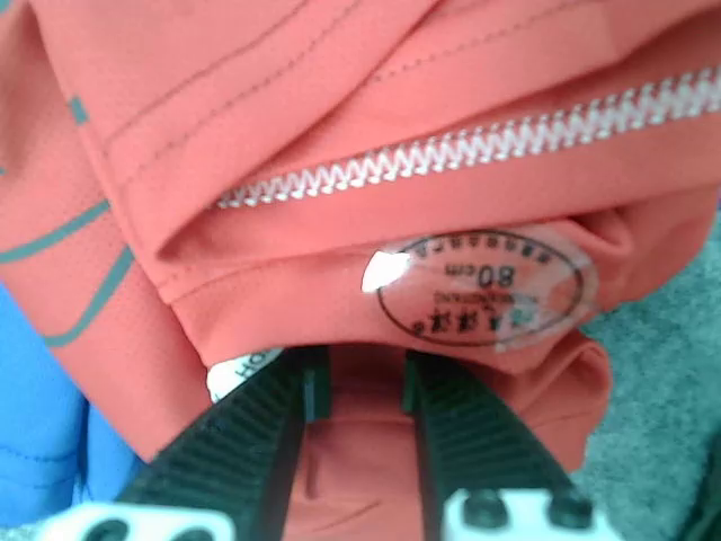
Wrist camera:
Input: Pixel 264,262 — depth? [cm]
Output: 9 centimeters.
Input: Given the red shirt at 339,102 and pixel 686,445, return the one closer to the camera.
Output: The red shirt at 339,102.
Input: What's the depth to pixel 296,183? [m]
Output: 0.09 meters.
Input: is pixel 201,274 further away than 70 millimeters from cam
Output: Yep.
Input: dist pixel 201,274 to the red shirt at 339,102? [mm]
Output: 41 millimeters.
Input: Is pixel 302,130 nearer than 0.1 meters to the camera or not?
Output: Yep.
